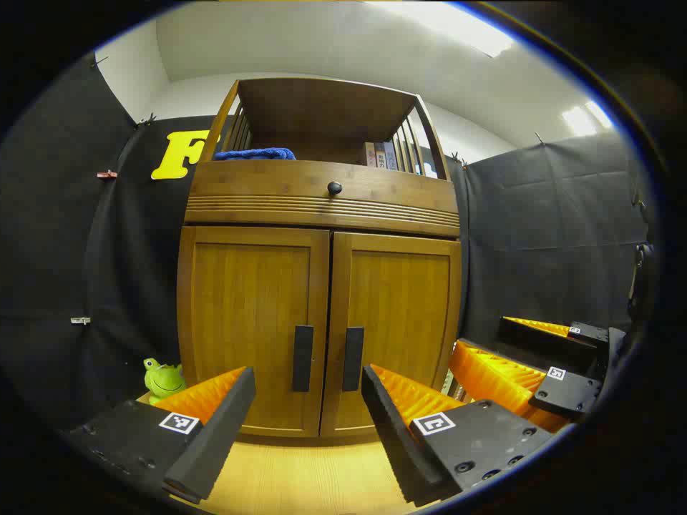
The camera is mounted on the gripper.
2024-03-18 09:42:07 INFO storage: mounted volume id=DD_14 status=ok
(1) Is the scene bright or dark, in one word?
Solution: Bright
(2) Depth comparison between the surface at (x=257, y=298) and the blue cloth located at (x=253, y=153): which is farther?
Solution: blue cloth located at (x=253, y=153)
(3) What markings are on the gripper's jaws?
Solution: black and white square tags
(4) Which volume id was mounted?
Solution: DD_14
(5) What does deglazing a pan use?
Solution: a liquid, such as wine or stock
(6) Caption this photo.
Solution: A robot gripper faces a closed two-door wooden cabinet in front of black curtains.
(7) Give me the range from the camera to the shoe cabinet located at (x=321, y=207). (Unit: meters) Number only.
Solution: 0.429
